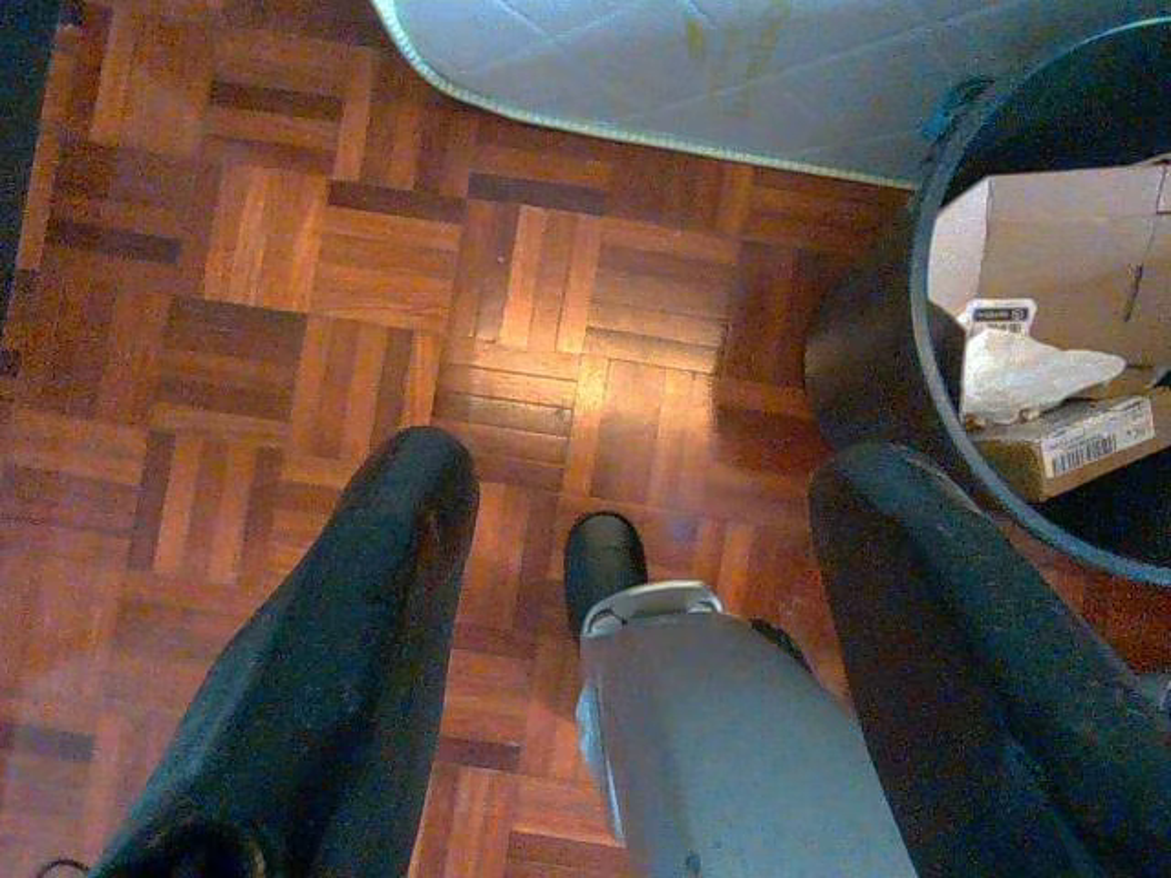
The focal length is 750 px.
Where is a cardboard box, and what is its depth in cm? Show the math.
Pixel: (1047, 456)
Edges: (1067, 403), (1091, 480)
Apparent span = √((1091 − 1067)² + (480 − 403)²) = 81 px
Physical span ≈ 5.6 cm
Depth = focal length × physical span / apparent span = 750 × 5.6 / 81 = 51.9 cm
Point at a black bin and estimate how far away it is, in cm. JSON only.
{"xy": [1067, 114], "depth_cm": 46.2}
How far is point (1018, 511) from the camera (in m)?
0.365
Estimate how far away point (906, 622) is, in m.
0.076
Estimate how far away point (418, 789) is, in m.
0.074
